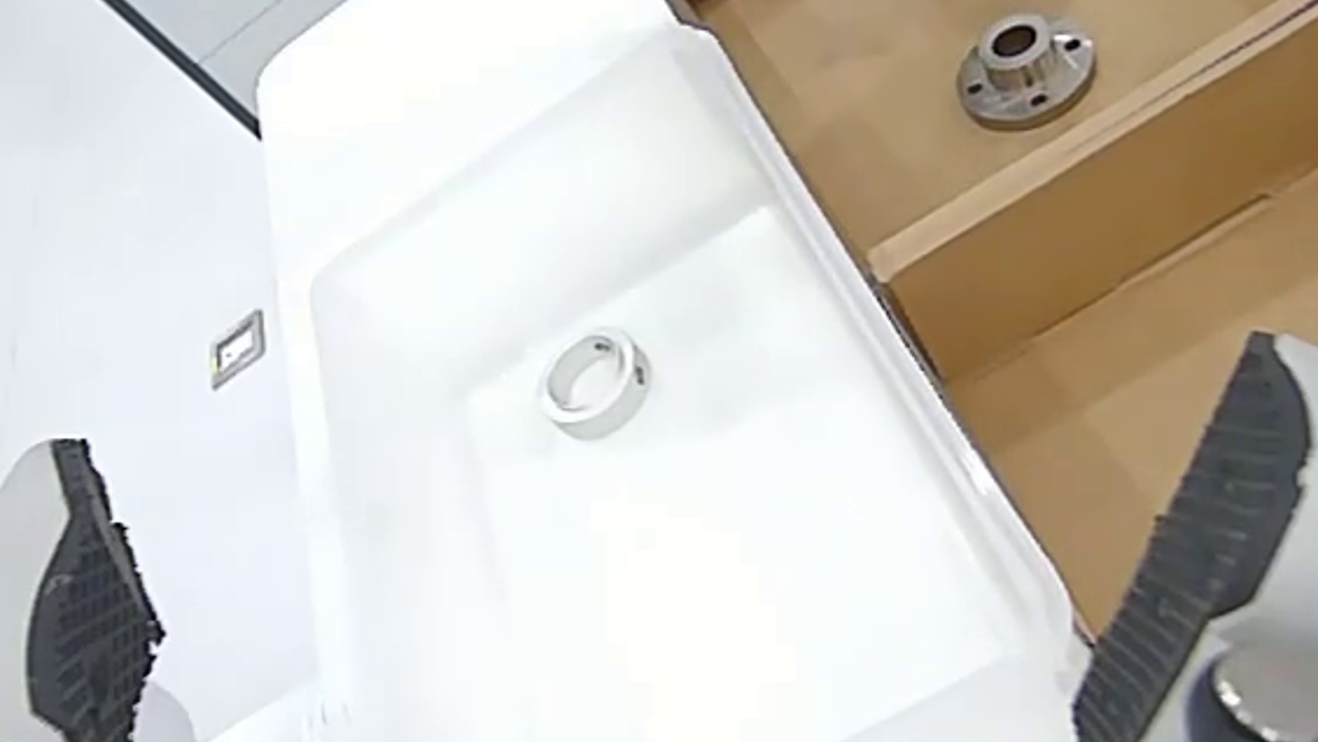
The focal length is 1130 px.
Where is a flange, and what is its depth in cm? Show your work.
Position in the image: (1025, 71)
Edges: (976, 123), (1074, 25)
Span in the image = √((1074 - 976)² + (123 - 25)²) = 139 px
Actual span ≈ 5.7 cm
Depth = focal length · actual span / span in the image = 1130 · 5.7 / 139 = 46.3 cm
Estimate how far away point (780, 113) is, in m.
0.531
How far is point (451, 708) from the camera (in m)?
0.434
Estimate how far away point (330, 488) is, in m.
0.400
